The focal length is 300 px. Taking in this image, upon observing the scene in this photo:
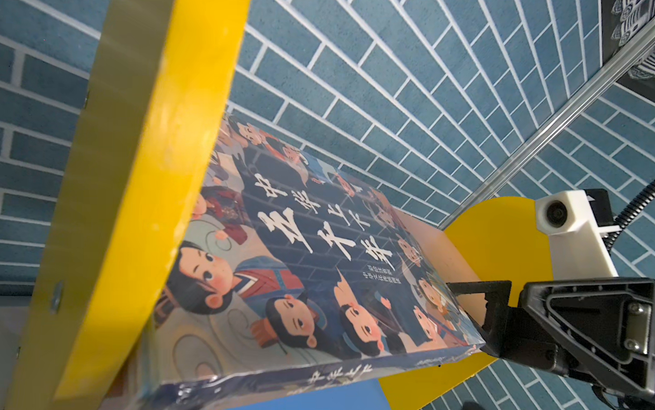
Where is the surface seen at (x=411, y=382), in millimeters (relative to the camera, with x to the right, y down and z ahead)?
(149, 294, 504)

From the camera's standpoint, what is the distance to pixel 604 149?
0.696 metres

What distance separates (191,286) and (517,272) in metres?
0.472

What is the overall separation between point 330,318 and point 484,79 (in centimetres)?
58.8

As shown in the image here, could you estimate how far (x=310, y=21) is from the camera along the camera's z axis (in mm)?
386

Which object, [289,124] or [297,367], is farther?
[289,124]

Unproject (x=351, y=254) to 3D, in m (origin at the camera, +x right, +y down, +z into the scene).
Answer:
(0.014, 0.030, 0.185)

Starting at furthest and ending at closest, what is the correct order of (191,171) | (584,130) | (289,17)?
(584,130), (289,17), (191,171)

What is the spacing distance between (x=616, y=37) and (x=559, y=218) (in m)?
0.675

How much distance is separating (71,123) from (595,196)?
506 millimetres

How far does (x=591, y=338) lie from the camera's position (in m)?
0.177

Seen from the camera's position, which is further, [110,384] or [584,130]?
[584,130]

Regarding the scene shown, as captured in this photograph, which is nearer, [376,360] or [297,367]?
[297,367]

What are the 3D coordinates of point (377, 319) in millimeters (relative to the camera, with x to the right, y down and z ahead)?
(25, 55, 150)

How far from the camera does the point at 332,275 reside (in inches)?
6.15

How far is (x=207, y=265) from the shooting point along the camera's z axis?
110 mm

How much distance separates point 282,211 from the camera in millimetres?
172

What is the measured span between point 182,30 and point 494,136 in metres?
0.783

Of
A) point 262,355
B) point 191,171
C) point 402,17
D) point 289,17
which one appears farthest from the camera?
point 402,17

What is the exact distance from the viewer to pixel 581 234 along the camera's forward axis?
23.0 cm

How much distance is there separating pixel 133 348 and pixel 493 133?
0.782 meters

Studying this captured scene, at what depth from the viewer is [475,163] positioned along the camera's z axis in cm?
75.6

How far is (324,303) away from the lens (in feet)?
0.441
